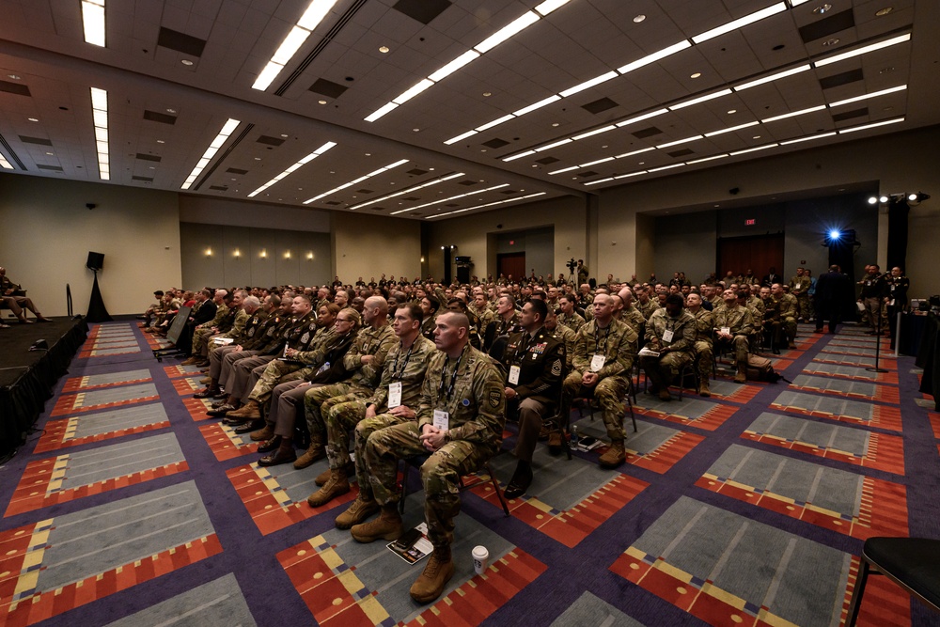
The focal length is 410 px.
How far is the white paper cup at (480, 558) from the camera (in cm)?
221.1
